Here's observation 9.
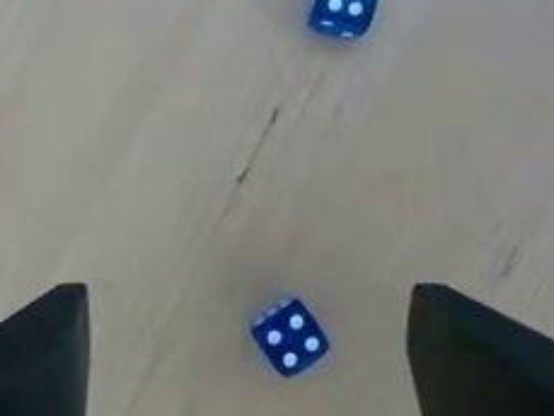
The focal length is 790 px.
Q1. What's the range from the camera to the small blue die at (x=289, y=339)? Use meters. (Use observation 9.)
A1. Approx. 0.179 m.

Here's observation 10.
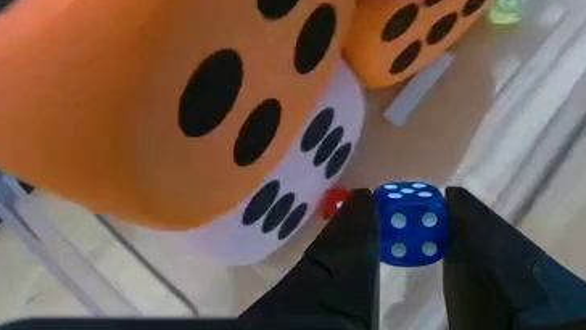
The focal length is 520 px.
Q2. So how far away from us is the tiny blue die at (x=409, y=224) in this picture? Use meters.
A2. Approx. 0.096 m.

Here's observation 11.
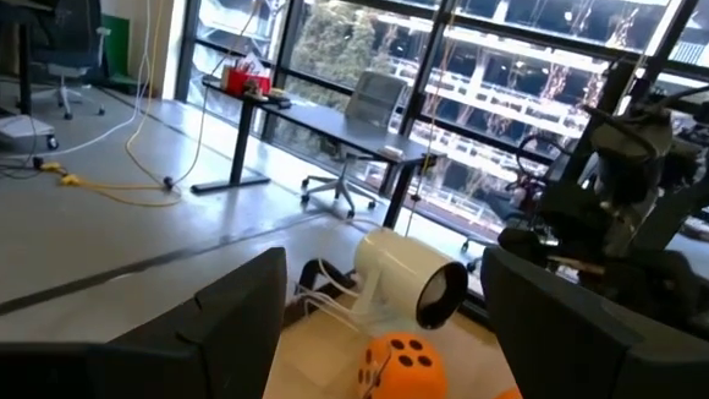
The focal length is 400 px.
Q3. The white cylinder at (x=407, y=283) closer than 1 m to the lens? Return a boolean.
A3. True

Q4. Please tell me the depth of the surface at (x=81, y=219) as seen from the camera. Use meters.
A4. Approx. 2.102 m.

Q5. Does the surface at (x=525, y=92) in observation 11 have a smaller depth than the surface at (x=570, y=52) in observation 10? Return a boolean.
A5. False

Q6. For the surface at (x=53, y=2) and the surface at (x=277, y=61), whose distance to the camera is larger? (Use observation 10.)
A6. The surface at (x=277, y=61).

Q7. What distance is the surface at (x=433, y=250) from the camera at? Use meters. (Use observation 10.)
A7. Approx. 0.086 m.

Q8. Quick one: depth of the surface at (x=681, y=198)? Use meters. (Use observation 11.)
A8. Approx. 0.399 m.

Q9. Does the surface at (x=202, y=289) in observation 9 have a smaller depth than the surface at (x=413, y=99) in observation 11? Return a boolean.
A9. True

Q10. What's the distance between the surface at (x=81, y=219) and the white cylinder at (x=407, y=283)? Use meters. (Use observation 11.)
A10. Approx. 2.208 m.

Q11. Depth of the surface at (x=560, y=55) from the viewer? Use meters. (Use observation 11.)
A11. Approx. 2.807 m.

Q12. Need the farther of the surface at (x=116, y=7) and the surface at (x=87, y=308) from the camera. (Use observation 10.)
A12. The surface at (x=87, y=308).

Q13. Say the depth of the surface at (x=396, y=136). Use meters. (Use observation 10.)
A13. Approx. 0.228 m.

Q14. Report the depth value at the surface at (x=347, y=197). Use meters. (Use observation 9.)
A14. Approx. 0.197 m.

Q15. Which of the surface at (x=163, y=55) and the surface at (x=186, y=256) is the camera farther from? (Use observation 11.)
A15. The surface at (x=163, y=55).

